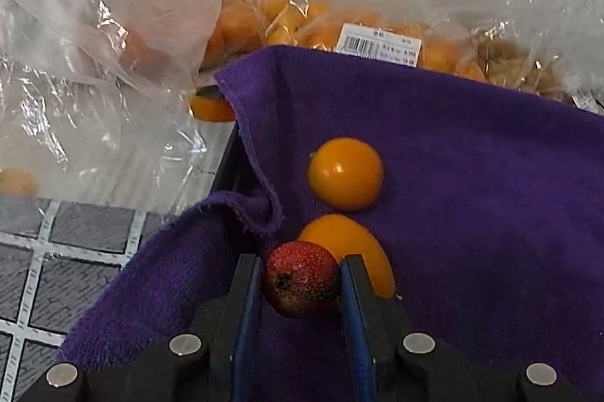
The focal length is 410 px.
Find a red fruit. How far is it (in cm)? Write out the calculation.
Pixel: (301, 278)
Opposite edges: (300, 241), (300, 317)
Size in the image = 317 − 241 = 76 px
True size ≈ 2.2 cm
Depth = focal length × true size ÷ size in the image = 410 × 2.2 ÷ 76 = 11.9 cm
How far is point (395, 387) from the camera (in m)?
0.07
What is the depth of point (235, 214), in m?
0.14
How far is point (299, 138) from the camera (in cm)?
21.8
